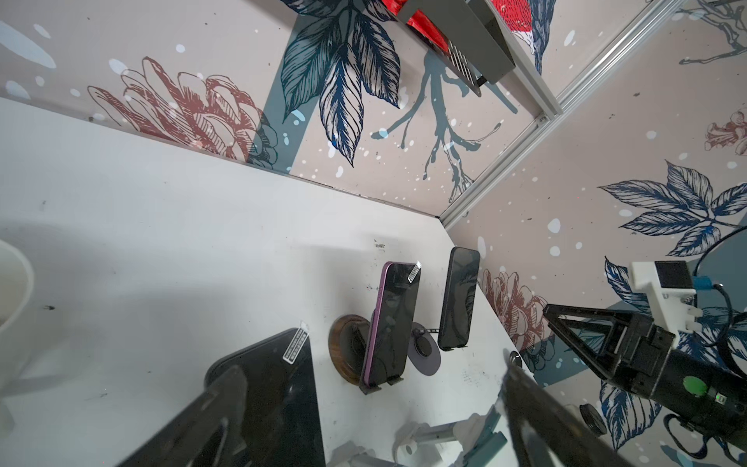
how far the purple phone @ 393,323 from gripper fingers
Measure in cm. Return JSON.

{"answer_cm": 25.2}

